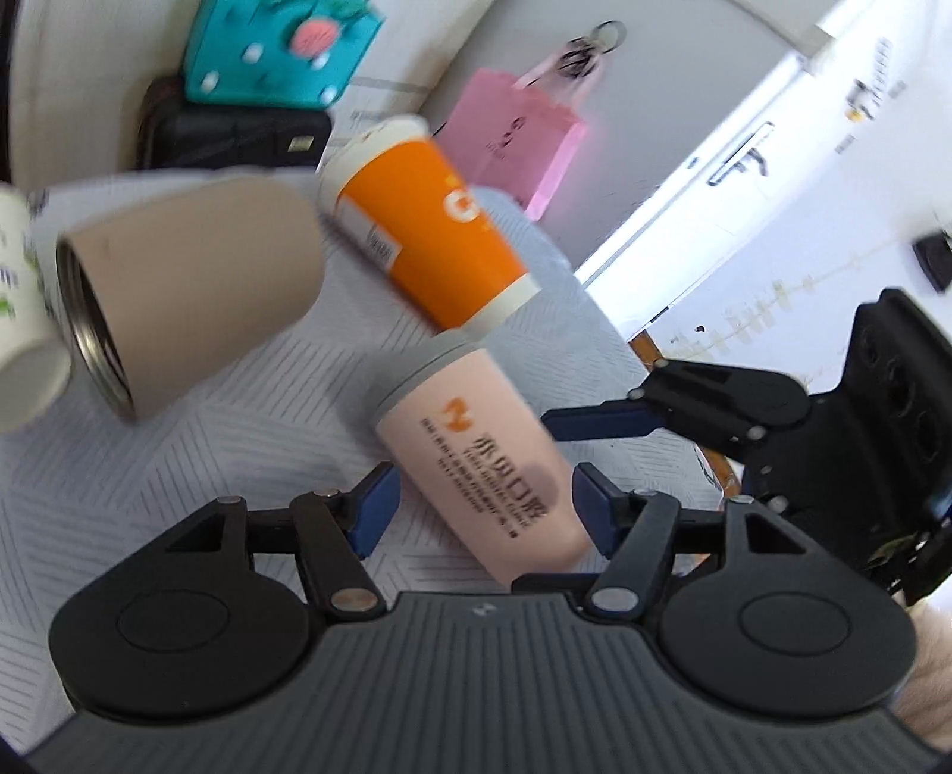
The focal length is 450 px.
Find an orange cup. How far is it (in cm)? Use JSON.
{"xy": [391, 189], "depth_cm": 22.7}
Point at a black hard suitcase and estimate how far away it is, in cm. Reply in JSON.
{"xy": [179, 133], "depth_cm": 48.0}
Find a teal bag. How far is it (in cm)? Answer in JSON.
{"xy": [253, 52], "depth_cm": 46.4}
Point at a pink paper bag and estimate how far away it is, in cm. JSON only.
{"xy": [507, 135], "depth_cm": 86.7}
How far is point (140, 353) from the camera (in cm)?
10.2
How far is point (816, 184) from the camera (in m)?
1.185
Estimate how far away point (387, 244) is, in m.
0.239
